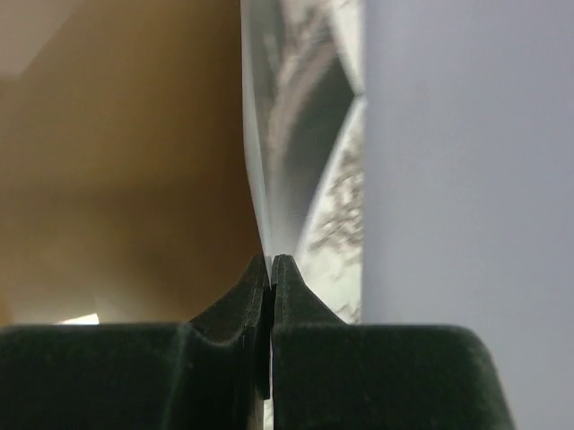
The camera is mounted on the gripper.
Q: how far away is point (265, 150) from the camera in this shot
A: roughly 35.0 centimeters
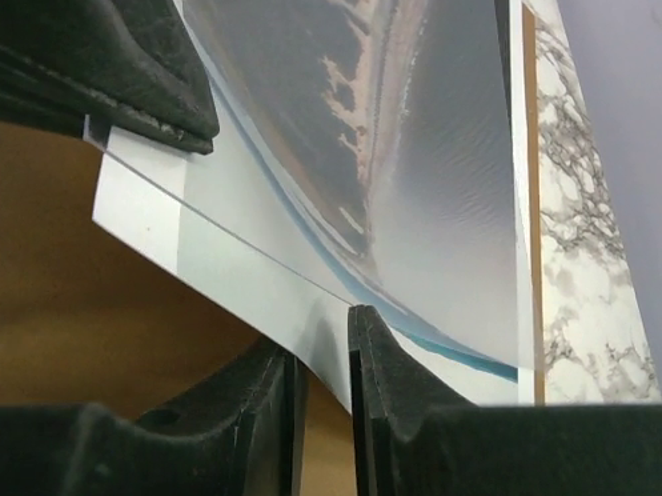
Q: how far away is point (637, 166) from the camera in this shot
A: roughly 48.3 centimeters
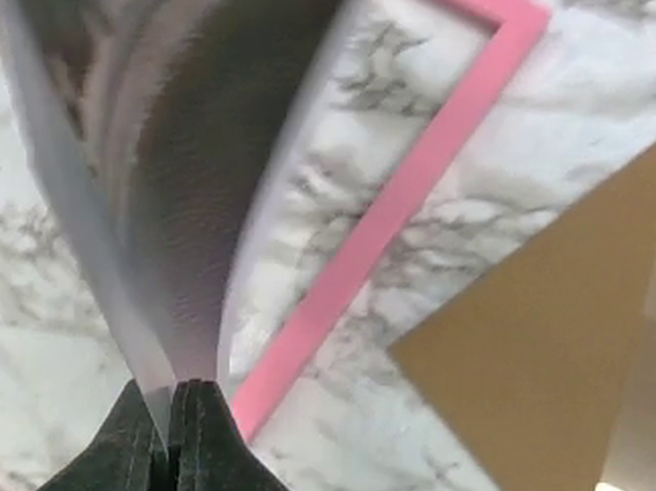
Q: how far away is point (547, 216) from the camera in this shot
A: roughly 47.0 centimeters
